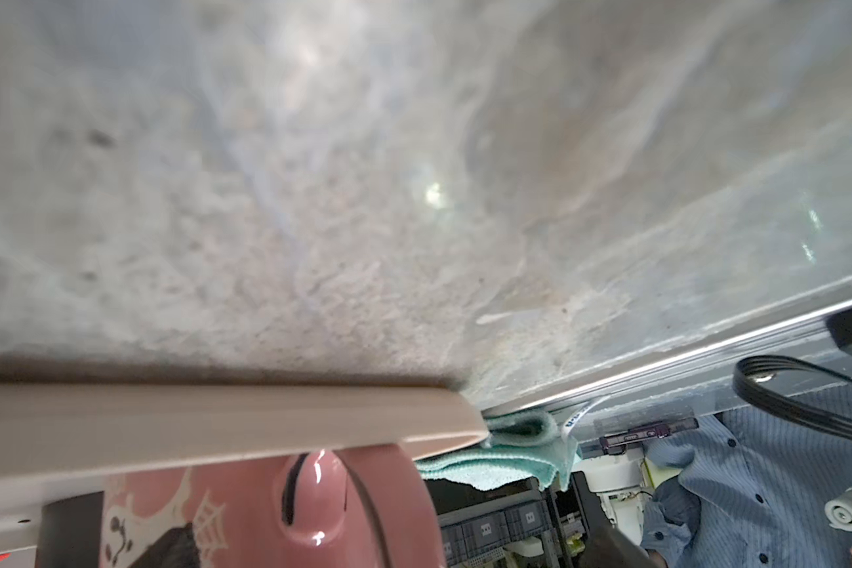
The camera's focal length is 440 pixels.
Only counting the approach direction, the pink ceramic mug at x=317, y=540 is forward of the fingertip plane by 0.7 inches.
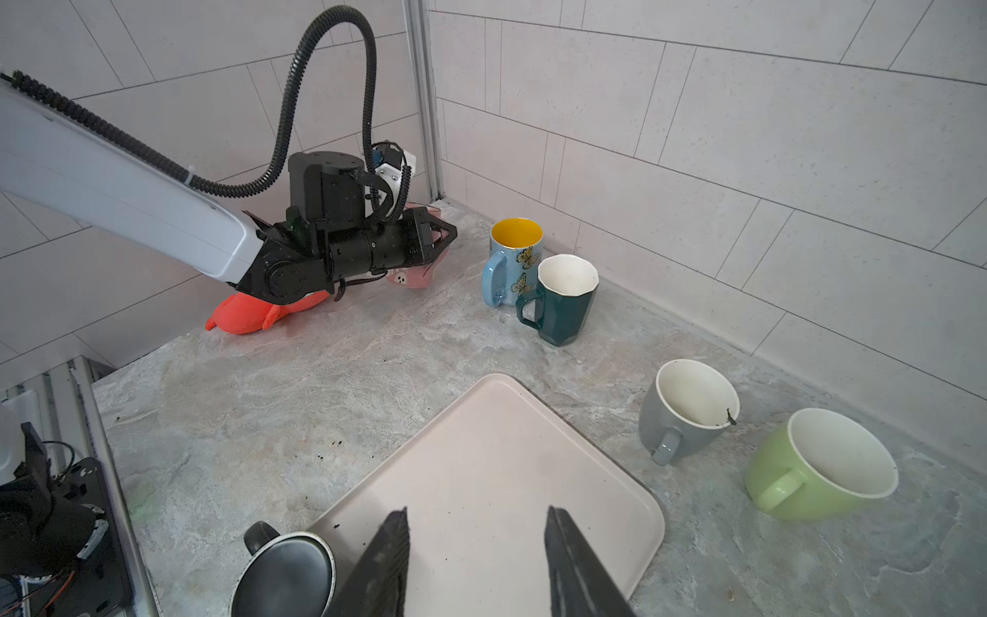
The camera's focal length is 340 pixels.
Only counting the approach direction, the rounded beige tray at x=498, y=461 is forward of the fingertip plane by 9.9 inches.
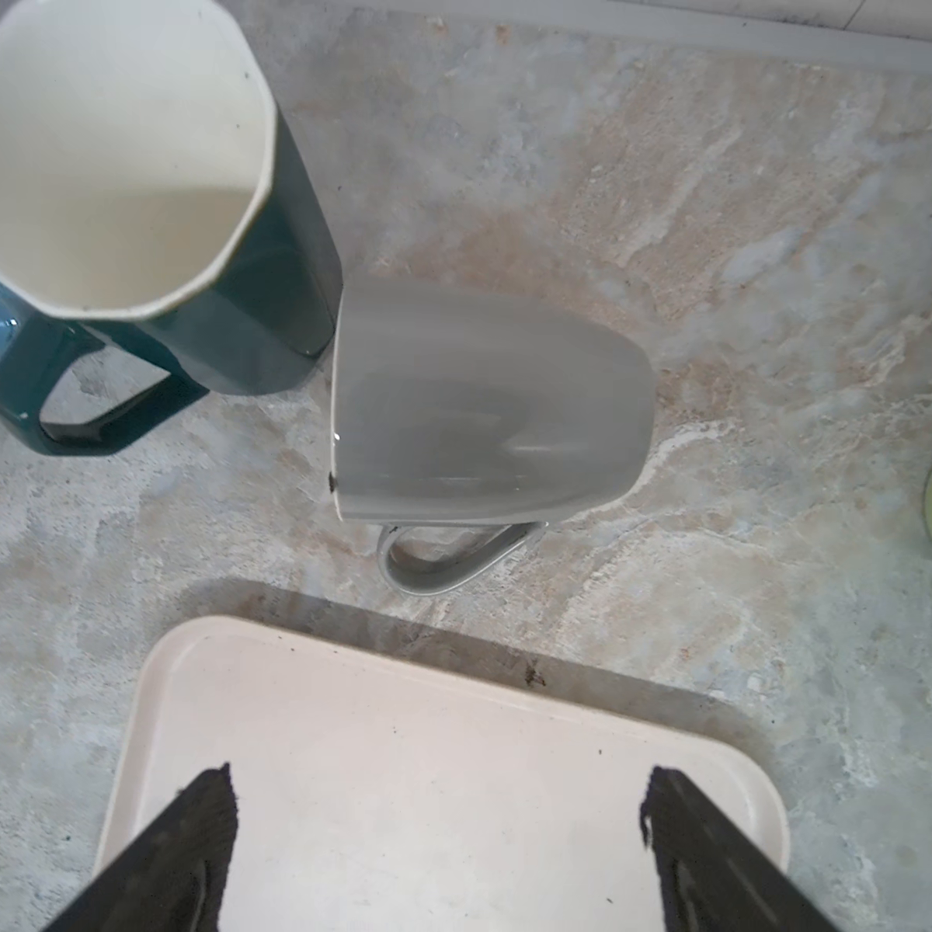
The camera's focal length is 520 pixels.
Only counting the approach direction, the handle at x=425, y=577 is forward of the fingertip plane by 5.0 inches.
